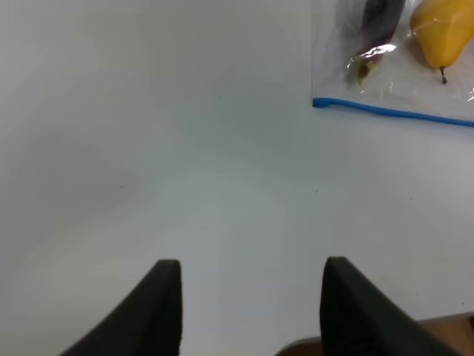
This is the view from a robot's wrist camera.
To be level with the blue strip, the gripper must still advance thirty-three centimetres.
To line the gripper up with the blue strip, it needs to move seven centimetres right.
